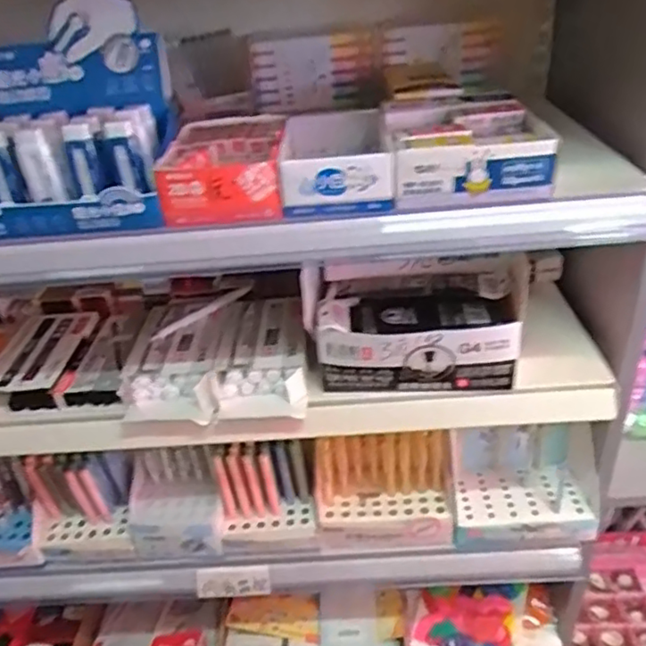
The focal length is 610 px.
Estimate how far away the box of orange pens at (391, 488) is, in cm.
73.4
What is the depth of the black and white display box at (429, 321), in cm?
62.3
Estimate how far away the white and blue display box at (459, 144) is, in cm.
55.2
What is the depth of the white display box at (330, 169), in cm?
54.6
